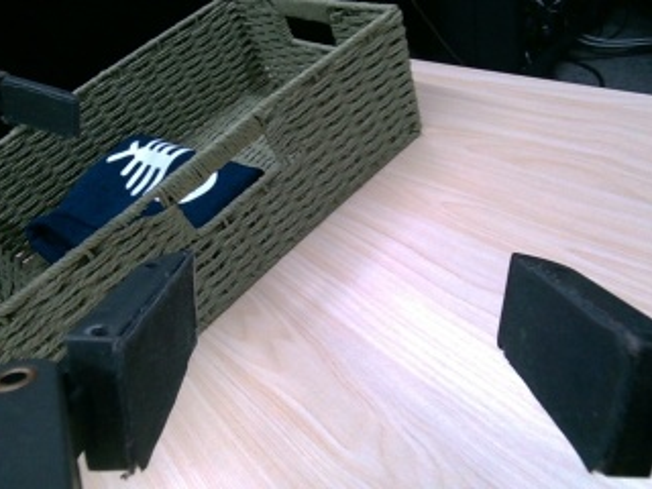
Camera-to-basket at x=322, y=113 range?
34.0cm.

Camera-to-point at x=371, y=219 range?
37.3cm.

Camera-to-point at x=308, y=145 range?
34.2cm.

